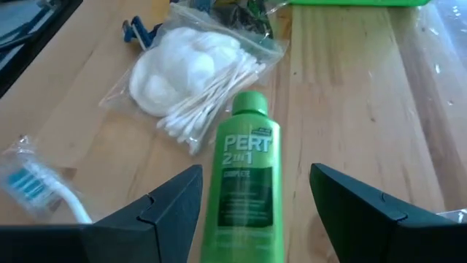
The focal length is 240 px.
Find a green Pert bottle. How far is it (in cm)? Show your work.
Pixel: (244, 175)
Endpoints: (211, 176), (281, 176)
Apparent span = 281 − 211 = 70 px
Physical span ≈ 3.5 cm
Distance = focal length × physical span ÷ apparent span = 240 × 3.5 ÷ 70 = 12.0 cm
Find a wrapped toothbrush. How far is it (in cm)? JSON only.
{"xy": [33, 185], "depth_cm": 13.0}
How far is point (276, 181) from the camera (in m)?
0.118
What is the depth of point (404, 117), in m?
0.158
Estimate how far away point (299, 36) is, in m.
0.207
